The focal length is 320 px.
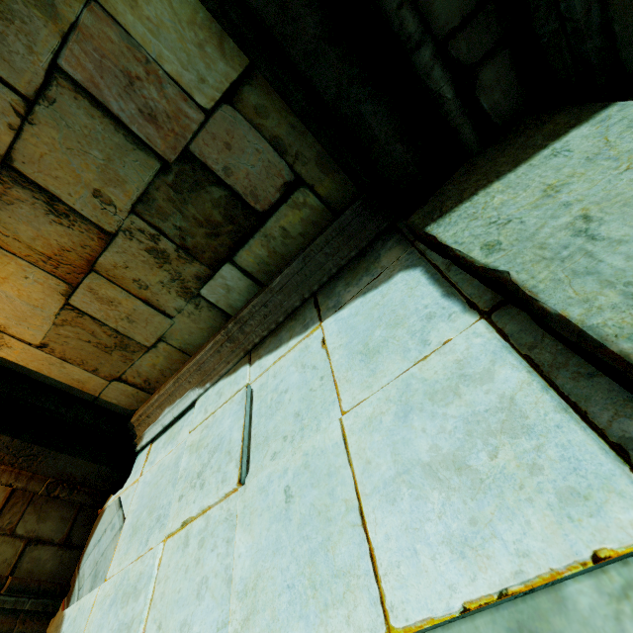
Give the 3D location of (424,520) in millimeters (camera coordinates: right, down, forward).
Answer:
(356, 671, 1039)

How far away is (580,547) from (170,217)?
267 centimetres

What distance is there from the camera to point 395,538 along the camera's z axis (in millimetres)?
1072

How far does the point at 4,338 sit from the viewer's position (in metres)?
2.73

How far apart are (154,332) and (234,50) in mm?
2232

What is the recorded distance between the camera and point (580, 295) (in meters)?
0.95

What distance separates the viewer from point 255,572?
1402 millimetres

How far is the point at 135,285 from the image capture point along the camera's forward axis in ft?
8.55

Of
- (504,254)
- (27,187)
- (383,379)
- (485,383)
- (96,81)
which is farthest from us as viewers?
(27,187)

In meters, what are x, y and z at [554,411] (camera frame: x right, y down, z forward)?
(0.72, 0.29, 0.96)

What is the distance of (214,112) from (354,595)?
255 cm

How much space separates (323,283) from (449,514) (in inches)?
68.7

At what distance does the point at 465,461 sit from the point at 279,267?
203 centimetres

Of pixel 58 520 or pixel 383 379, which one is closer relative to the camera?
pixel 383 379

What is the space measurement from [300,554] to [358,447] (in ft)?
1.57

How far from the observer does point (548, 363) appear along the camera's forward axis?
3.48ft

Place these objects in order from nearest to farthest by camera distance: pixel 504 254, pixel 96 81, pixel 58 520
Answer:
pixel 504 254, pixel 96 81, pixel 58 520

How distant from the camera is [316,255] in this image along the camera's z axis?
98.3 inches

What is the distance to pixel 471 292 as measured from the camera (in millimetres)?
1429

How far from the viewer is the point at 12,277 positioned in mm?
2445

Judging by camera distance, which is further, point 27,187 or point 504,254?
point 27,187

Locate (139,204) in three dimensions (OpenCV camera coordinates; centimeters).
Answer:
(-126, -80, 227)

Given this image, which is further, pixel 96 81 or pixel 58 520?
pixel 58 520
